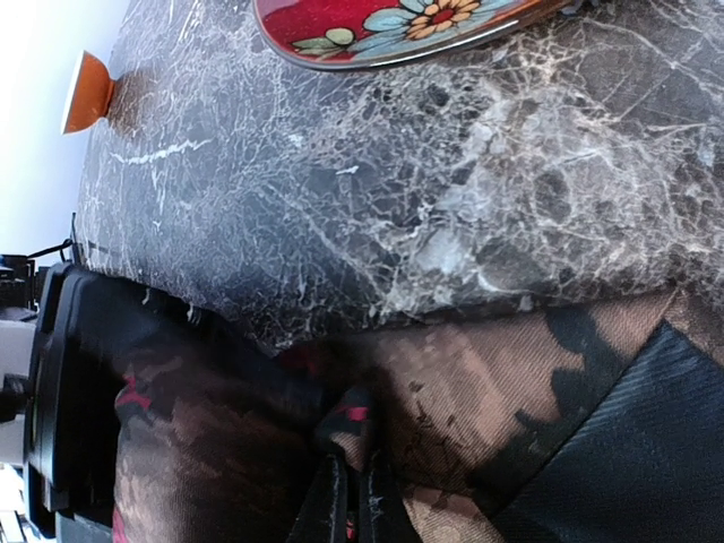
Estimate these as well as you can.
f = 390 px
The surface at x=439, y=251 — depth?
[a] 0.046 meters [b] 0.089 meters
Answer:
b
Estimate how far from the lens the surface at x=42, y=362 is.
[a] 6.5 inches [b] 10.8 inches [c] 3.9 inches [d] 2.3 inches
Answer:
c
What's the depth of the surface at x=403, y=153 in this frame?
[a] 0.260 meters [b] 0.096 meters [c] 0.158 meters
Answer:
b
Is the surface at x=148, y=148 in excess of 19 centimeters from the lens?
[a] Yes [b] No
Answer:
a
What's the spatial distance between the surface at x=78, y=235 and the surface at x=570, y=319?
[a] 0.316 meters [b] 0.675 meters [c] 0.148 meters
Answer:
b
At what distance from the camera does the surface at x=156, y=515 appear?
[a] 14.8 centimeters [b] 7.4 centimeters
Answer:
b
